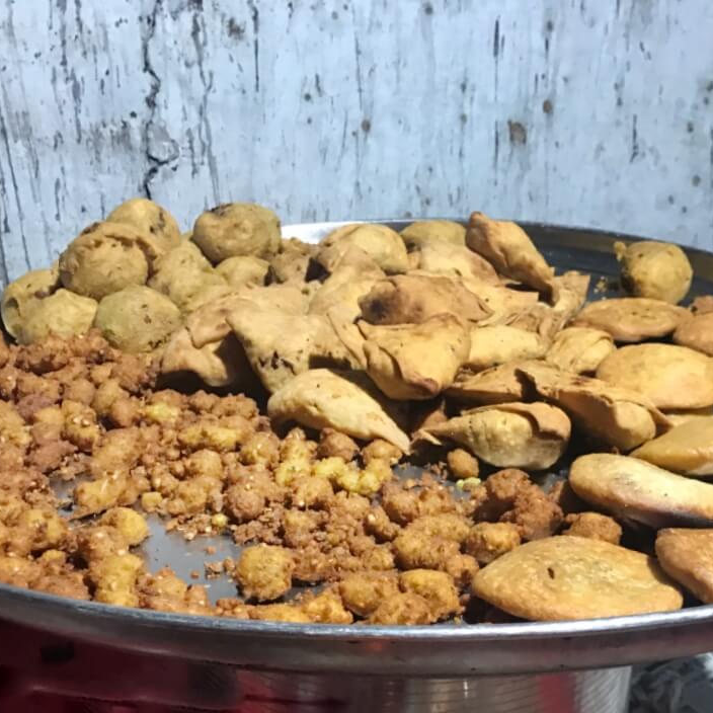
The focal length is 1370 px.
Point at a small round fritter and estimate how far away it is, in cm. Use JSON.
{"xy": [574, 581], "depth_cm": 62.7}
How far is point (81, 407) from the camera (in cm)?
80.1
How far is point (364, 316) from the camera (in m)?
0.839
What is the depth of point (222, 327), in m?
0.827
